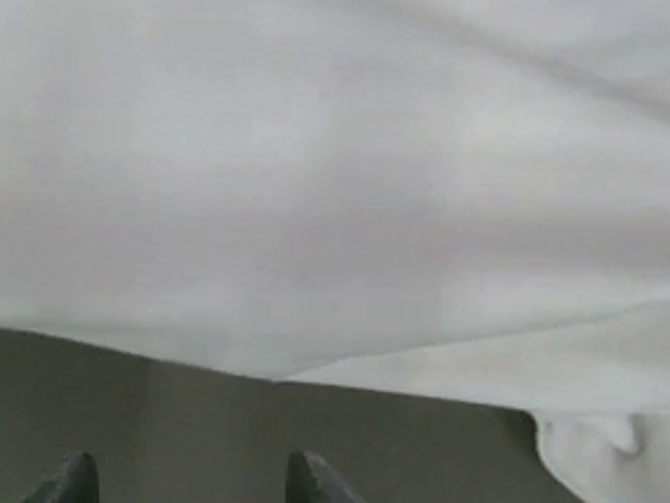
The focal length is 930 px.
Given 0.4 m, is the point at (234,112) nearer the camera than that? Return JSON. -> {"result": true}
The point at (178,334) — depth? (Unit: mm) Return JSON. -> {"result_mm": 202}
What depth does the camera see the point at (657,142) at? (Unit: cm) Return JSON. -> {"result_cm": 23.5}
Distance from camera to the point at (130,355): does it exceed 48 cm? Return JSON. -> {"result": false}
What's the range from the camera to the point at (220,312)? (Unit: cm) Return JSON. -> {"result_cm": 20.6}
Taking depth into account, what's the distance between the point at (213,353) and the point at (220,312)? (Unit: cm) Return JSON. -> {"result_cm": 0.9}
